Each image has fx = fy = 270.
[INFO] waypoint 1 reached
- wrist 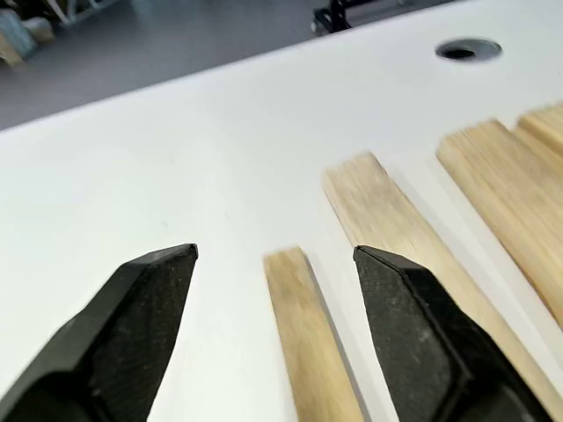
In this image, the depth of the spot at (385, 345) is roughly 0.077 m.
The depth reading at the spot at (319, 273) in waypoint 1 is 0.154 m.
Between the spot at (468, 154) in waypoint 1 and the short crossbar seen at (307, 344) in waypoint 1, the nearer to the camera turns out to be the short crossbar seen at (307, 344) in waypoint 1.
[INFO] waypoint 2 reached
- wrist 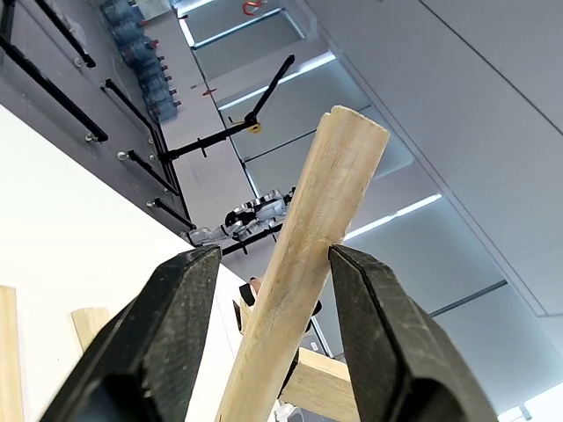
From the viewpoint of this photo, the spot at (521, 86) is 1.540 m away.
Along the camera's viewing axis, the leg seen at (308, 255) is 0.105 m out.
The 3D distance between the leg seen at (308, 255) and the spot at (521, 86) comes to 2.169 m.
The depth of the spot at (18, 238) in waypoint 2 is 0.272 m.
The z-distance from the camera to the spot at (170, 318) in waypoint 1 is 0.080 m.
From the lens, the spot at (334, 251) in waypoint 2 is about 0.095 m away.
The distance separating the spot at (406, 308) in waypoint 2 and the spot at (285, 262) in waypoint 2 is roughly 0.052 m.
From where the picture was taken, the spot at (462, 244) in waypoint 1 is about 0.146 m away.
